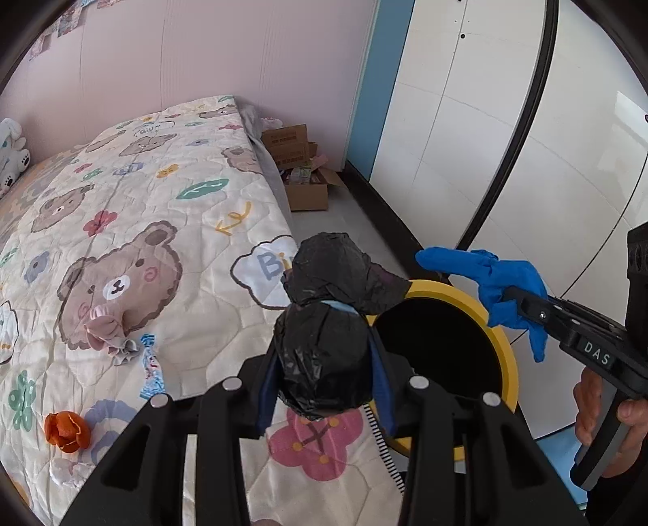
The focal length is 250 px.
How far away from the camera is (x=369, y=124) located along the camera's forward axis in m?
1.240

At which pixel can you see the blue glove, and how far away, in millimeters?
(502,287), 155 millimeters

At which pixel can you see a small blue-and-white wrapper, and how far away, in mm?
(151, 372), 178 mm

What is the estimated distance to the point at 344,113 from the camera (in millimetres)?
1369

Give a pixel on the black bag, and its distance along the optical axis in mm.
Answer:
(324, 348), 96 mm

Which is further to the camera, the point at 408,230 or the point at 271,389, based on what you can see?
the point at 408,230

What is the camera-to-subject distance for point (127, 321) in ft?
0.716

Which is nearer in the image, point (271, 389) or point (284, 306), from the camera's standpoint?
point (271, 389)

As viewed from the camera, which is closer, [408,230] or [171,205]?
[171,205]

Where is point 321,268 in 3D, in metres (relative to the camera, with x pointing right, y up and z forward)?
(-0.001, 0.003, 0.130)

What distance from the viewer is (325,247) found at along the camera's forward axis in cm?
14.3

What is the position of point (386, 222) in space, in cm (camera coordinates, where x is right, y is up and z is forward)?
(33.3, 27.7, 126.8)

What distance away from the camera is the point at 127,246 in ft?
0.961

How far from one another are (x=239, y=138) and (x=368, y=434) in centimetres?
78.1

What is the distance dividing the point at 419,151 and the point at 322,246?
3.364 feet

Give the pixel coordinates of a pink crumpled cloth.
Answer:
(107,332)

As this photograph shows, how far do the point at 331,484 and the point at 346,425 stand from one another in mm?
59

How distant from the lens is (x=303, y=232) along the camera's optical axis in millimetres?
1283

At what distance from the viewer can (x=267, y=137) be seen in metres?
1.144

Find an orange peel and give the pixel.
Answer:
[67, 431]

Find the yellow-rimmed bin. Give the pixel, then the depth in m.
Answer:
(508, 356), 0.298 m

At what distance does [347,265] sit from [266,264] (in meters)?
0.196

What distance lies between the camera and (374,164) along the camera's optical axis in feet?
4.213
